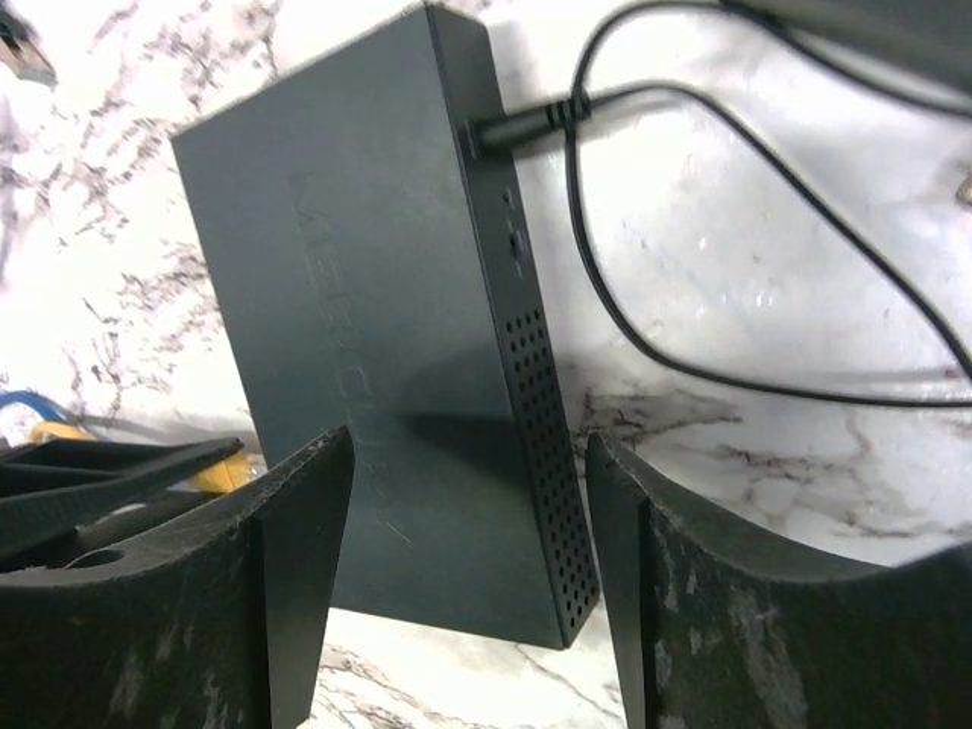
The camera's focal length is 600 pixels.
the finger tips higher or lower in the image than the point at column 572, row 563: Higher.
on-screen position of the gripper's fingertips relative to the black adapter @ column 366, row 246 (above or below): Below.
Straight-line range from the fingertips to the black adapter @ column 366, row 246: 5.6 cm.
